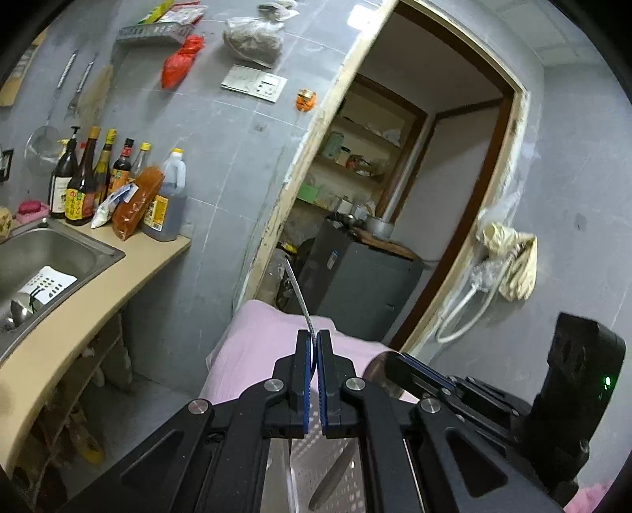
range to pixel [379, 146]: 184.5 centimeters.
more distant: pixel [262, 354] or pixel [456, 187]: Pixel [456, 187].
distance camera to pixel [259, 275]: 75.9 centimeters.
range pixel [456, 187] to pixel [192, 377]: 167.6 centimeters.
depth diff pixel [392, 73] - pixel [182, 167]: 88.5 centimeters.
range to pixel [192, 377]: 88.2 centimeters.
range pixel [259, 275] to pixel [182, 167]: 40.6 centimeters.
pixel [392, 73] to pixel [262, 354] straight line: 220.7 centimeters.
